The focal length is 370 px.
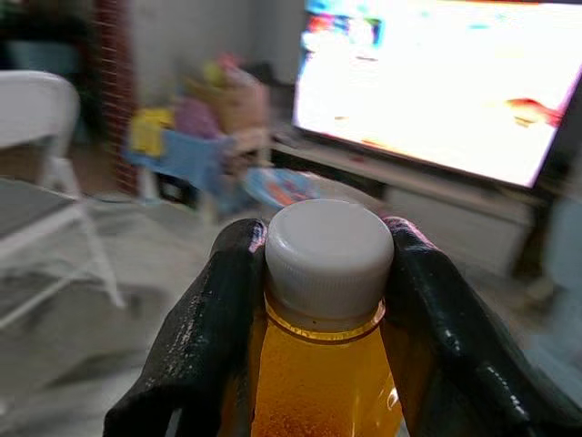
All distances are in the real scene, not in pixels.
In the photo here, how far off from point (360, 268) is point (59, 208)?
1.103 m

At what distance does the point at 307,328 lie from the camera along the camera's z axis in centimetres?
8.0

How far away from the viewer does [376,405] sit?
9.5 cm

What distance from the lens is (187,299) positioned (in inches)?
2.59

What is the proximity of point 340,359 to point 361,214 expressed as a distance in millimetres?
33

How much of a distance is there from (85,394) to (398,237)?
3.650ft

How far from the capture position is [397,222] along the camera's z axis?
0.300 feet

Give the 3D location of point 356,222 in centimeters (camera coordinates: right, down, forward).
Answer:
(1.5, 0.2, 8.4)

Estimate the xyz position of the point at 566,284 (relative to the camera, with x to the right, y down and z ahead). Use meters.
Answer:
(0.623, 0.159, 0.832)

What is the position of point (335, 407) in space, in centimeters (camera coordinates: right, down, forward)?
(1.1, 4.8, 9.2)

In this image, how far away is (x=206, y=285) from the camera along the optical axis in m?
0.066

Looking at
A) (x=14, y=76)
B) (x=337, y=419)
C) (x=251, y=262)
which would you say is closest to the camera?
(x=251, y=262)

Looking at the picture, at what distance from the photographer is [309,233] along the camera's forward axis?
8.0cm

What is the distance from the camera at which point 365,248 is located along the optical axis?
0.077 metres

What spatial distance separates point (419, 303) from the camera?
6.7 centimetres

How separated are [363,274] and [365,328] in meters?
0.015

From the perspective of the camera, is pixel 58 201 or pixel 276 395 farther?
pixel 58 201

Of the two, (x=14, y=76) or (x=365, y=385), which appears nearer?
(x=365, y=385)

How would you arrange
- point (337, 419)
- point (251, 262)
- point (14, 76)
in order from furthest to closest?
point (14, 76), point (337, 419), point (251, 262)

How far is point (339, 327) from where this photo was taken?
0.079m

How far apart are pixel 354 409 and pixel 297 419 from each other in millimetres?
15
